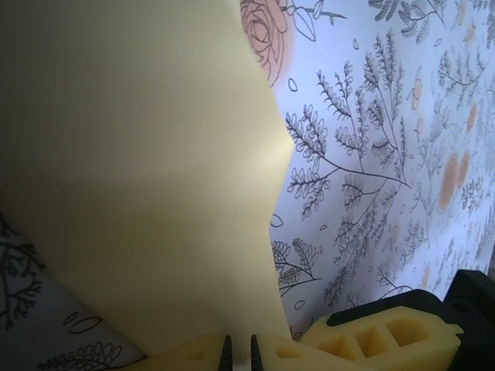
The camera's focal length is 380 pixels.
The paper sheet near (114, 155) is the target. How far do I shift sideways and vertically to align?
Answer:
2.2 centimeters left / 5.2 centimeters up
